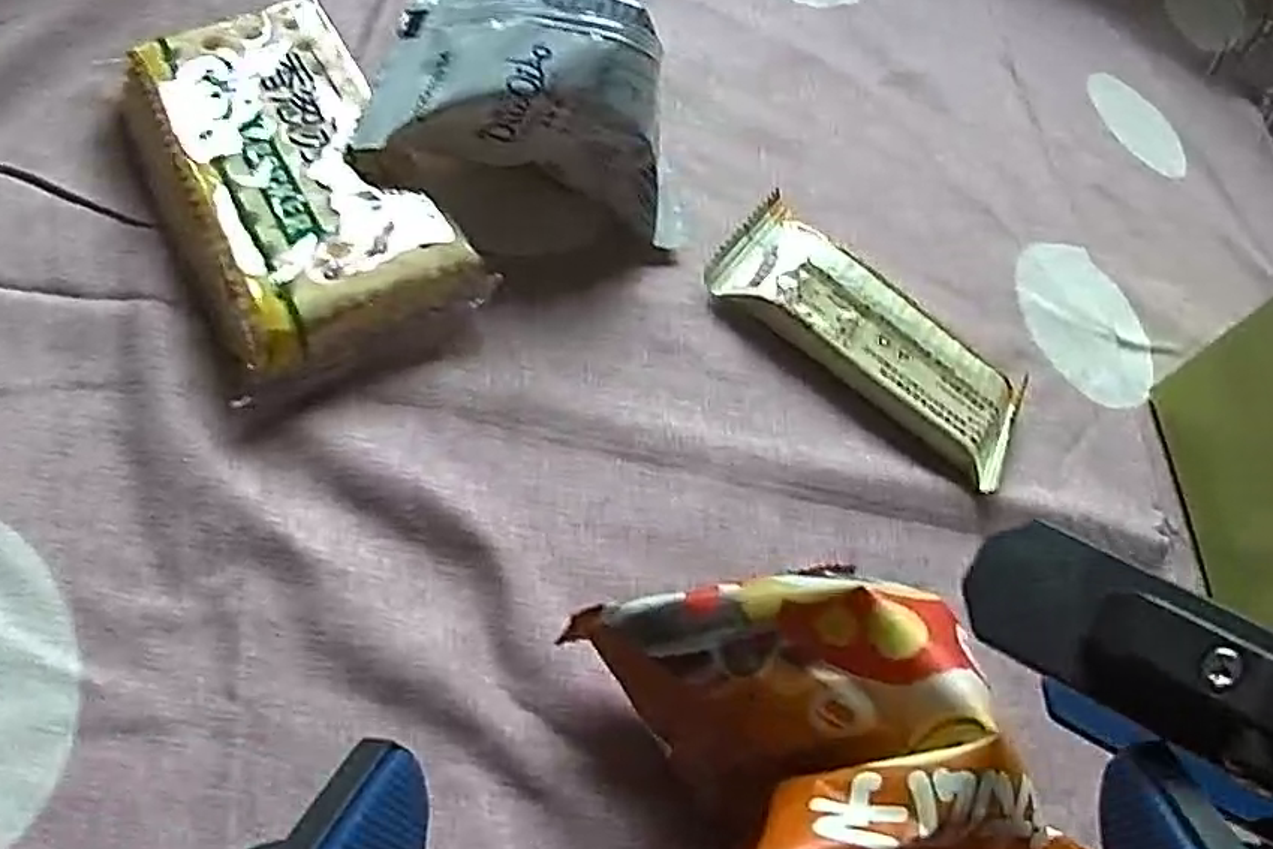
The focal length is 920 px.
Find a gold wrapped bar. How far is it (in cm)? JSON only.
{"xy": [869, 342], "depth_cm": 23.8}
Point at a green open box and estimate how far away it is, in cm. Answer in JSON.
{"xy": [1266, 454], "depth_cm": 25.9}
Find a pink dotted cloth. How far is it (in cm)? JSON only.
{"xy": [68, 454], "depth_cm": 13.9}
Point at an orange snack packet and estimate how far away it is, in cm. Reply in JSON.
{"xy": [846, 738], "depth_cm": 14.6}
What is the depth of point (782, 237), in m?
0.244
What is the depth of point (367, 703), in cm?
15.1
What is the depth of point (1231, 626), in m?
0.100
